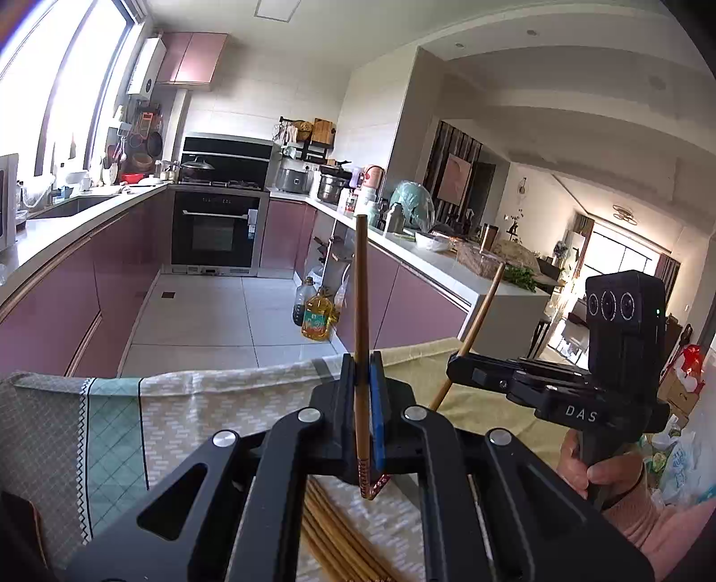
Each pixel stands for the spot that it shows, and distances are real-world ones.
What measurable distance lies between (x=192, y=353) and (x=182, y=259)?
110.3 centimetres

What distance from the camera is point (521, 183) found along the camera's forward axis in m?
4.158

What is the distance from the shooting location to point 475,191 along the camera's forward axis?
4.027 meters

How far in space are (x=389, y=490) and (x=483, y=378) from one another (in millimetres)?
203

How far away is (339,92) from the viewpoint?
2.411 m

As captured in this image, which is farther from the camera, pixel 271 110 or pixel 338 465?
pixel 271 110

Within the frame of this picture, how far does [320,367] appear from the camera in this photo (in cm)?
42.1

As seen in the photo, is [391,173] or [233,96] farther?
[233,96]

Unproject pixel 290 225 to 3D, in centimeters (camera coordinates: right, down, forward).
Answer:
(-61.0, -56.6, 233.8)

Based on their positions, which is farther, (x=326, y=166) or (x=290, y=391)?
(x=326, y=166)

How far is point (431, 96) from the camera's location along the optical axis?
5.375 feet

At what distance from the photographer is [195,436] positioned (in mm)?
244

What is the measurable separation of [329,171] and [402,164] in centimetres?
57.8

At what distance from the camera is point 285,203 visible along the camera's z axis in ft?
7.283

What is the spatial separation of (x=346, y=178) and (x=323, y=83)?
4.472 ft

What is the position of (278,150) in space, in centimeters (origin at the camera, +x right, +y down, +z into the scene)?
(-81.1, -138.8, 240.4)

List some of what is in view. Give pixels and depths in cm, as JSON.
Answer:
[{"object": "patterned cloth", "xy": [202, 403], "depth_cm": 28.7}]

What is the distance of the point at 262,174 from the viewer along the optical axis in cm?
237.0
